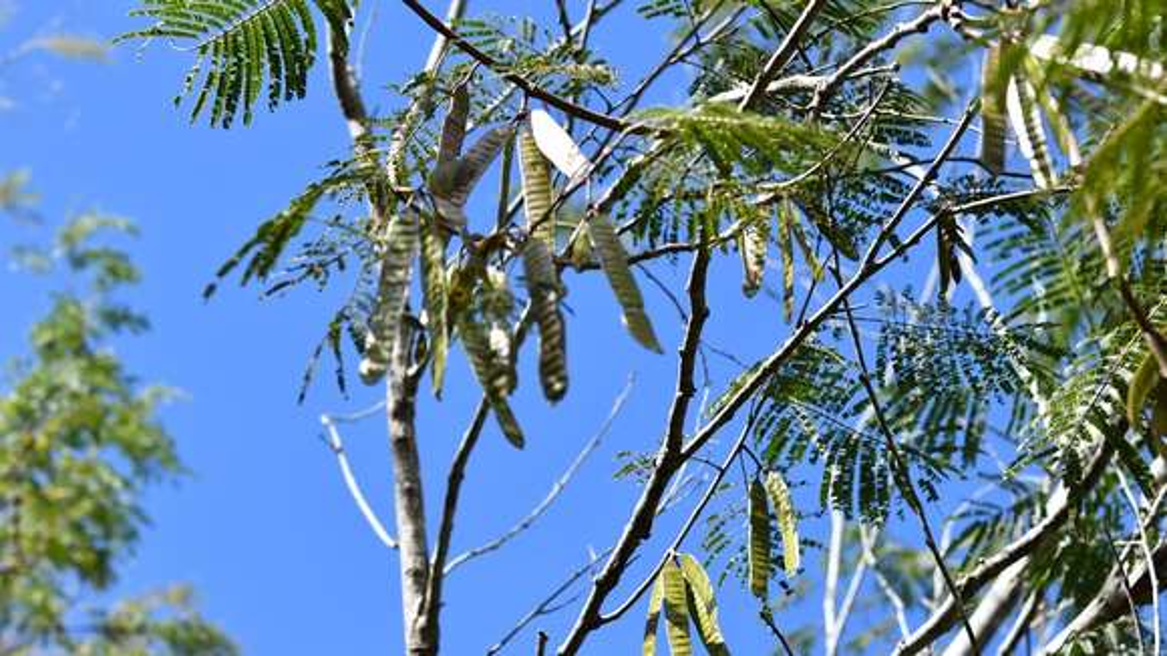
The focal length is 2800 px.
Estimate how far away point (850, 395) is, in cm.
297.9
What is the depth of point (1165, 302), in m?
2.745
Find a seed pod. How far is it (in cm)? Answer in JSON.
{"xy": [389, 296], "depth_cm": 201.1}
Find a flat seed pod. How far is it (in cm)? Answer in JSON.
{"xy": [435, 300], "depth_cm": 202.5}
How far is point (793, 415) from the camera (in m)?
2.992
